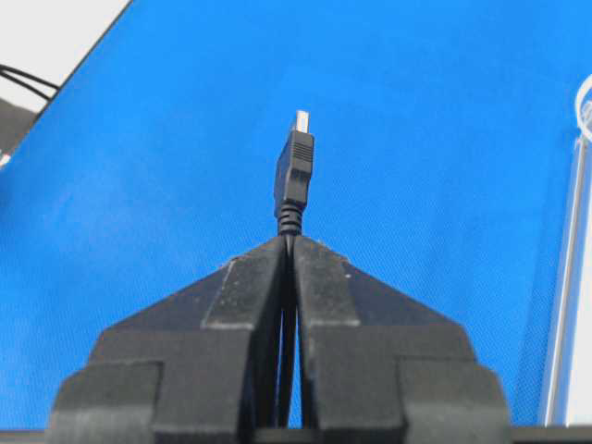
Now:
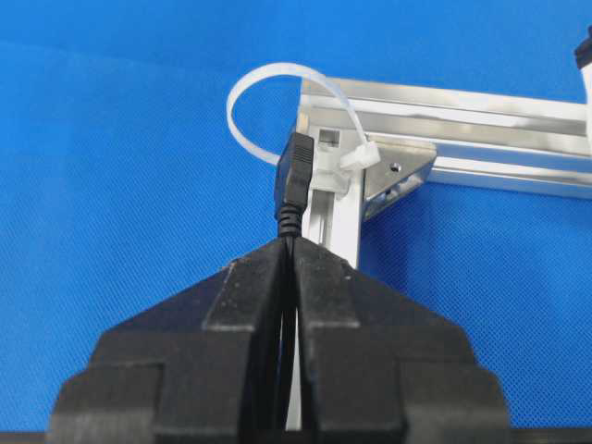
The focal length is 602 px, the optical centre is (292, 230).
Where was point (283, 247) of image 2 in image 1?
on the gripper
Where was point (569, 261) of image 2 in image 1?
out of view
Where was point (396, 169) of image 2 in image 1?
out of view
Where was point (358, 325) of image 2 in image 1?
on the gripper
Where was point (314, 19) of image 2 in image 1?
out of view
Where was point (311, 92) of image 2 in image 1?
out of view
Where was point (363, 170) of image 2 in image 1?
out of view
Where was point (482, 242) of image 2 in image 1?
out of view
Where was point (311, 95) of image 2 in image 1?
out of view
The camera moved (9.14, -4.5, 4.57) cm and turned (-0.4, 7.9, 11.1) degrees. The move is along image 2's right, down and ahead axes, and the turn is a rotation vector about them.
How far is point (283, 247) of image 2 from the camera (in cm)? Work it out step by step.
Match in image 1: it moves with the camera, so can't triangulate
Depth by eye ~ 14.1 cm
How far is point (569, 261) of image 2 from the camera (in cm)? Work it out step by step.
Match in image 1: out of view, so can't triangulate
Depth by eye ~ 23.3 cm
